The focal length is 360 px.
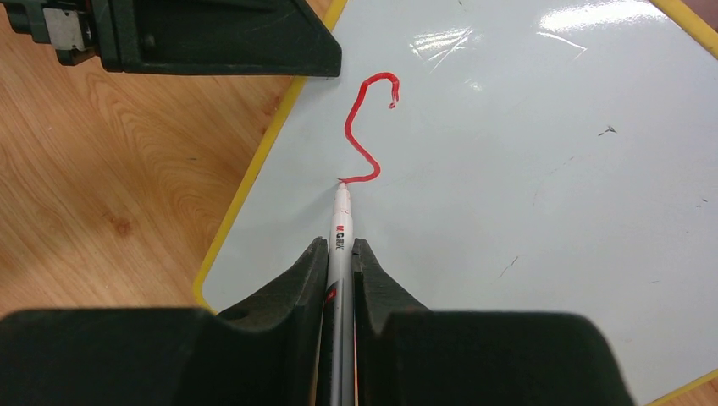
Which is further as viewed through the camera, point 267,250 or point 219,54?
point 267,250

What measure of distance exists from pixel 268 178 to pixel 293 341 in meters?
0.134

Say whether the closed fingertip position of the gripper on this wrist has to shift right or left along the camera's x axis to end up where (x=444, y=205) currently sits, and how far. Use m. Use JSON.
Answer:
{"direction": "right", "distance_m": 0.053}

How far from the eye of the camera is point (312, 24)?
0.141 m

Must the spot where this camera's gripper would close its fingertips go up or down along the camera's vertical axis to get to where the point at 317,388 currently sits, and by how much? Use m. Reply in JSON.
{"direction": "down", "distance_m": 0.029}

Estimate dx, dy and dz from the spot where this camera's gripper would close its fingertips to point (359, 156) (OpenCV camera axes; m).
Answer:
(0.008, -0.042, 0.032)

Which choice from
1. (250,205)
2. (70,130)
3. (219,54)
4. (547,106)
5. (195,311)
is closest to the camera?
(195,311)

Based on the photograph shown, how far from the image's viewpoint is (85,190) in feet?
0.892

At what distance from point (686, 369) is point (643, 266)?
11.1cm

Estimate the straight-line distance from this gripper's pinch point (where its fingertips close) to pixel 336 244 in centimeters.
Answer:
0.9

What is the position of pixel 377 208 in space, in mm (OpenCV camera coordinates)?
(11, 4, 197)

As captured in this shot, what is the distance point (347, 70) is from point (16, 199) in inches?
10.27

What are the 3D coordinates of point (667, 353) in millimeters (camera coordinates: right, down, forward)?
(210, 103, 244)

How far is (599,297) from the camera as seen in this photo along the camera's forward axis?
22.1 cm

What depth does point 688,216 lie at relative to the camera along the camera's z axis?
0.622 ft

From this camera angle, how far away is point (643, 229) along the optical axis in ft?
0.638

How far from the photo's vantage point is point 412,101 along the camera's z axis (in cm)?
16.6

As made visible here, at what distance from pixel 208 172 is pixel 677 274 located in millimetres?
334

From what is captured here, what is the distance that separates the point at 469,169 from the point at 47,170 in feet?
0.976

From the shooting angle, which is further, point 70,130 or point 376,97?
point 70,130

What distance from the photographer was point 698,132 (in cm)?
16.7

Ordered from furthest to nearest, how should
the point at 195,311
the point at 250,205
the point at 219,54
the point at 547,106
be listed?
the point at 250,205
the point at 547,106
the point at 219,54
the point at 195,311

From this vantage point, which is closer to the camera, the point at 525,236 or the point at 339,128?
the point at 339,128

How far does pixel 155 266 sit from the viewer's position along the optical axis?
274 millimetres

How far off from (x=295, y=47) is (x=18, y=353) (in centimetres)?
13.2

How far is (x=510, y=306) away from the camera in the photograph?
22.9 centimetres

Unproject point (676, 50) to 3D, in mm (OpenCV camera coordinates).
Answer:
(134, -63, 152)
